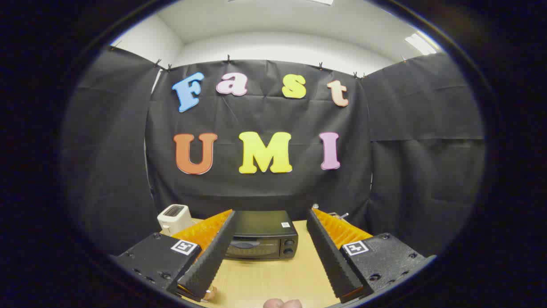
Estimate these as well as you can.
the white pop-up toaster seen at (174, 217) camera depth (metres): 0.515
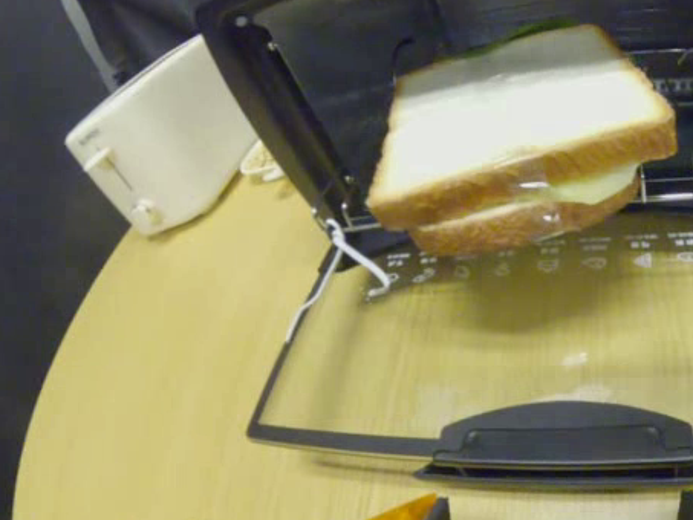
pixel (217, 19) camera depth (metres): 0.196
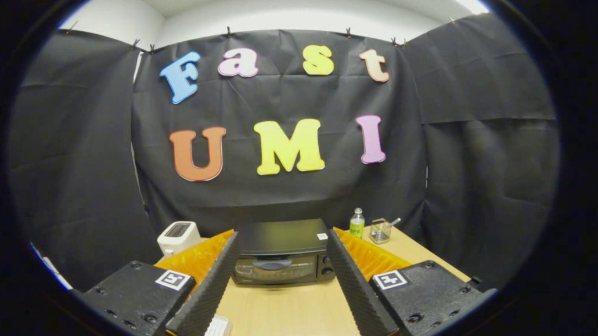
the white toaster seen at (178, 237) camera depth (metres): 0.564
